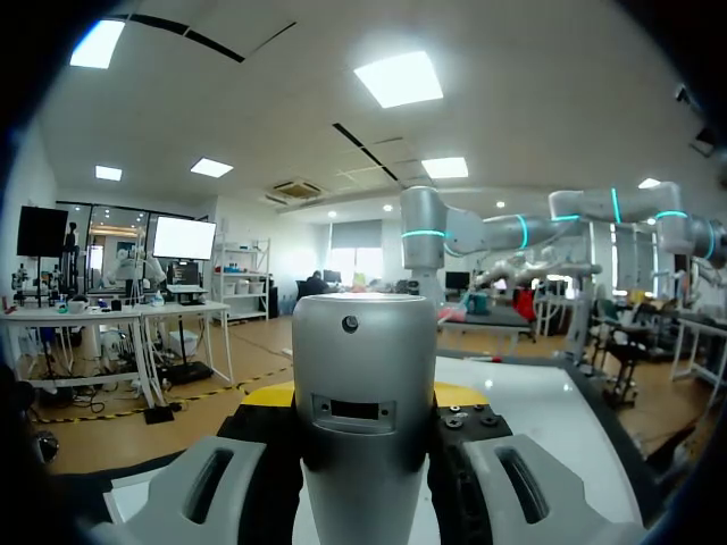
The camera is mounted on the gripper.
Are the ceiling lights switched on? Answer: Yes, they're on
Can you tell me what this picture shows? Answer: It shows a wide, fisheye-style view of a bright indoor workspace, with a silver and black gripper up close and a robot arm with glowing rings behind it.
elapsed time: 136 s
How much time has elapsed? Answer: 136 s
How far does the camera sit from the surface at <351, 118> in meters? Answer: 2.09 m.
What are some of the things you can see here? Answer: Robot arm, gripper, tables, screens, shelves, ceiling lights
